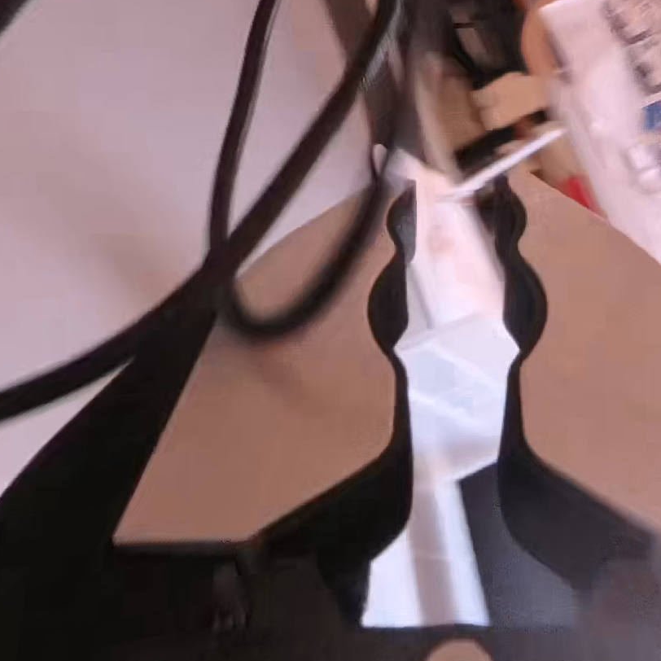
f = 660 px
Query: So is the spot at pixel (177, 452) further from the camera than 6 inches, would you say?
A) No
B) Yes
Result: A) No
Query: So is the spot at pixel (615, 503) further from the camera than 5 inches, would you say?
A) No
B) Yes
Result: A) No
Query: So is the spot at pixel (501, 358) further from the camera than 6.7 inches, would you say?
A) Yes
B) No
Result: A) Yes
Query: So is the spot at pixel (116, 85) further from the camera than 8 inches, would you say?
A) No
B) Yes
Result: B) Yes
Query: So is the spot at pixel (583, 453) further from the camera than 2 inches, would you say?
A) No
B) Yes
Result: B) Yes
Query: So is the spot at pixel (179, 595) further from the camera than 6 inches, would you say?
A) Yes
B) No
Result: B) No
